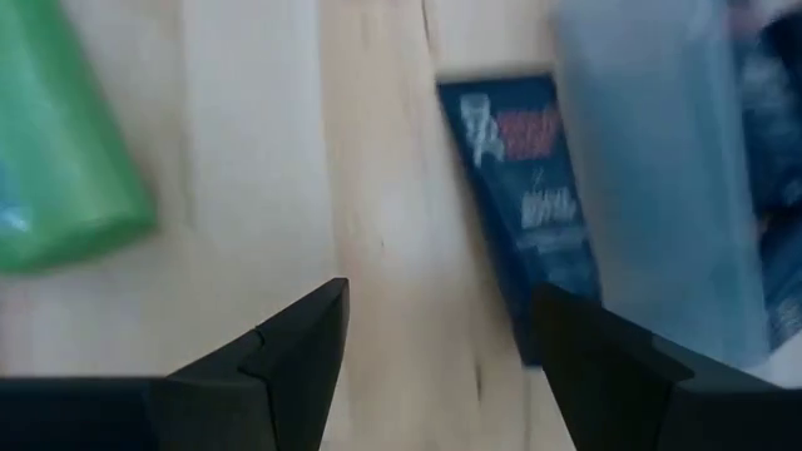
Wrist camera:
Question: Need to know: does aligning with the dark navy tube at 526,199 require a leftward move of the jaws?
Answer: no

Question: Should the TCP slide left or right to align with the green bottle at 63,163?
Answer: Left, judging by the image.

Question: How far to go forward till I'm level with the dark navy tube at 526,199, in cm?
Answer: I'd say 2.7 cm.

